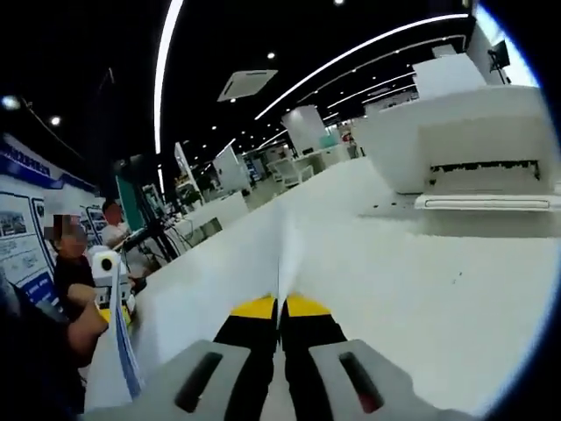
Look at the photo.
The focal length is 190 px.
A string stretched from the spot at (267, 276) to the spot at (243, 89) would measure 3.64 m.
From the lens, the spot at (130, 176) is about 0.65 m away.
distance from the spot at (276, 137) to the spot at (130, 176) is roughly 5.11 m
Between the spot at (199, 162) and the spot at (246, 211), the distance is 3.62 m.
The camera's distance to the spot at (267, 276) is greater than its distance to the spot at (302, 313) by 0.16 m.
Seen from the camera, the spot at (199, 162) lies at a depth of 4.80 m.
